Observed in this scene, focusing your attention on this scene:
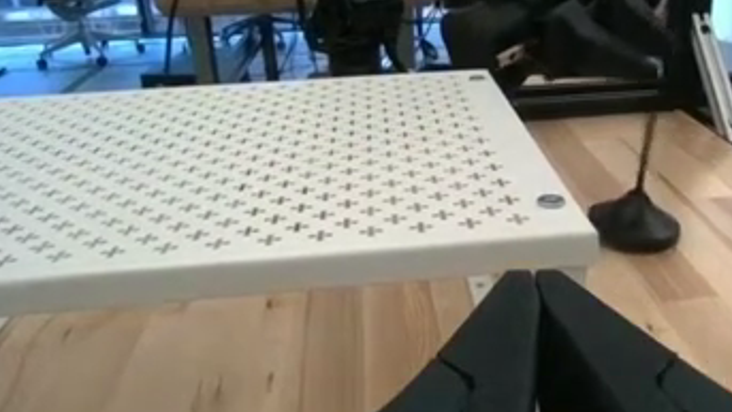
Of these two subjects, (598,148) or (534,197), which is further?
(598,148)

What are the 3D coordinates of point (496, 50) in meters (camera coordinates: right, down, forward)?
(0.092, -0.110, 0.476)

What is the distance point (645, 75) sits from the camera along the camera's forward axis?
0.459 m

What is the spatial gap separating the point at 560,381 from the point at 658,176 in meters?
0.580

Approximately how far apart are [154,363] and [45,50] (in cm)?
459.3

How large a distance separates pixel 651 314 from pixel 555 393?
367mm

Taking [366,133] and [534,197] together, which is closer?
[534,197]

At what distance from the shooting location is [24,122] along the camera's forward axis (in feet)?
1.264

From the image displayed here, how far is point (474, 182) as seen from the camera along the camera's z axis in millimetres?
266

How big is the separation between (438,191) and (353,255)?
0.169 ft

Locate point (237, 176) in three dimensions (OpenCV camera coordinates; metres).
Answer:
(-0.051, -0.012, 0.294)

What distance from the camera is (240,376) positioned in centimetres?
40.9

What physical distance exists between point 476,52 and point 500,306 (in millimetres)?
412

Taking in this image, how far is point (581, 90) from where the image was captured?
0.806m

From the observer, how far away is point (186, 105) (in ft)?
1.303

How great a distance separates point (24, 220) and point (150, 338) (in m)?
0.202

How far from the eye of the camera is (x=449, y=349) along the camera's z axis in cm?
7.8

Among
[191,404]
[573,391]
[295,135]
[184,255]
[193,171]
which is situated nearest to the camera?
[573,391]

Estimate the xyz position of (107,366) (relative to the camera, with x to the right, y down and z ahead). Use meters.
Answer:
(-0.148, 0.093, 0.433)

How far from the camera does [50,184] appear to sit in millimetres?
303

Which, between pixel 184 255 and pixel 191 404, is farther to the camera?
pixel 191 404

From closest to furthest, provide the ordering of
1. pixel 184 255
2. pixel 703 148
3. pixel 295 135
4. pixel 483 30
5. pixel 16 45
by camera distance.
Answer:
pixel 184 255 < pixel 295 135 < pixel 483 30 < pixel 703 148 < pixel 16 45

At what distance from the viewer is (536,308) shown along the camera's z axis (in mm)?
88
